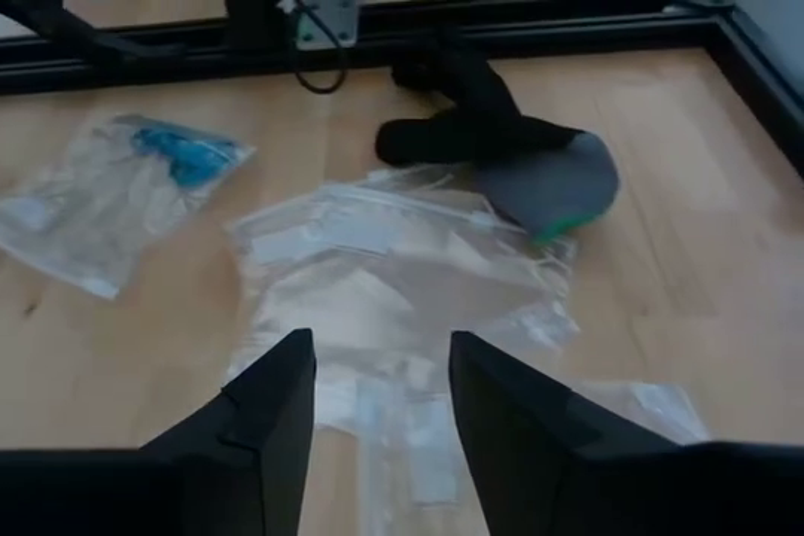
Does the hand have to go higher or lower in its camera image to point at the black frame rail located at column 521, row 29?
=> up
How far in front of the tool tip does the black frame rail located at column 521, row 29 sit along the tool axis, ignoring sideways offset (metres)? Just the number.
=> 0.343
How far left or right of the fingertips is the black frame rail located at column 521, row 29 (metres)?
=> right: 0.144
